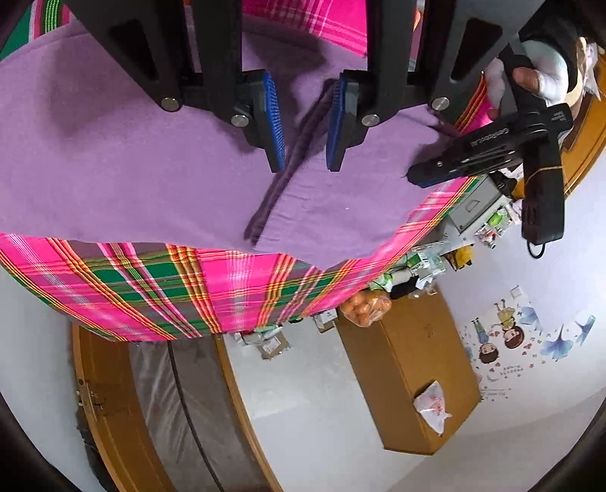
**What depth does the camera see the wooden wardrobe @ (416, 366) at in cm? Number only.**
126.2

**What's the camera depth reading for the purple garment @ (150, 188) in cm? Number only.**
13.3

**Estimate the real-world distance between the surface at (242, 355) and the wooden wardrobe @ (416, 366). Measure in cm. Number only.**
125.3

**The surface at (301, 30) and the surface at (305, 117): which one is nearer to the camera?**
surface at (301, 30)

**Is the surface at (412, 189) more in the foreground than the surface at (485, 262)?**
Yes

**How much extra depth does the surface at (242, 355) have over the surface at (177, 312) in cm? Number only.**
111.1

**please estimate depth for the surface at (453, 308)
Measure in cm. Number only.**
167.8

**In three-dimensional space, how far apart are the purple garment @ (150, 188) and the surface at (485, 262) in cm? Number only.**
203.0

